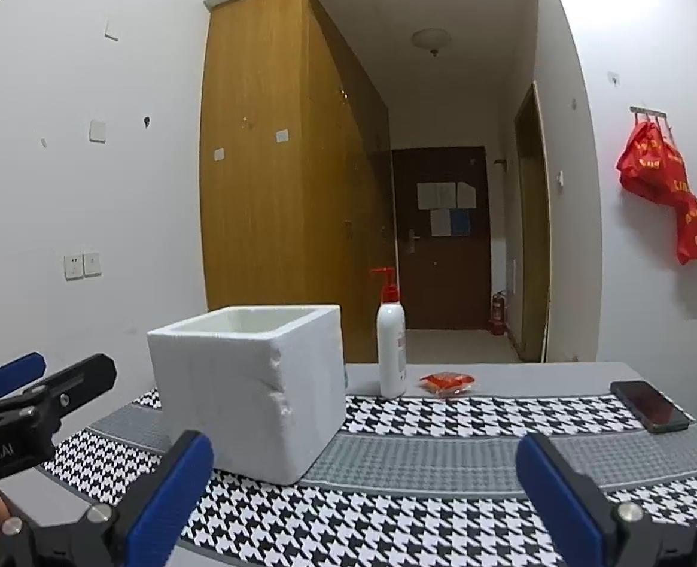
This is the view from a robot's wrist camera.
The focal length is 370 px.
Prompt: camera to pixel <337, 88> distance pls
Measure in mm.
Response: 2129mm

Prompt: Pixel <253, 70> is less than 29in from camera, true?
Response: no

